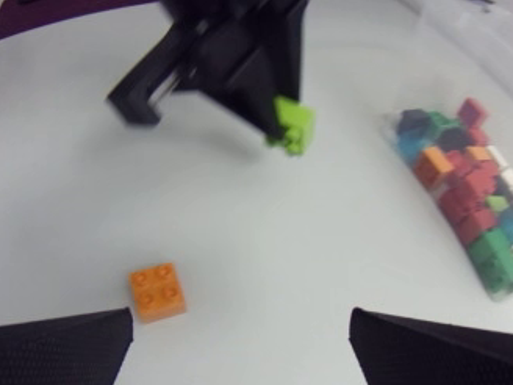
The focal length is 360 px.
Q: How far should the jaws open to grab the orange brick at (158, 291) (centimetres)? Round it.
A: 3 cm
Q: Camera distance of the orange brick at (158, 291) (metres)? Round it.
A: Approximately 0.23 m.
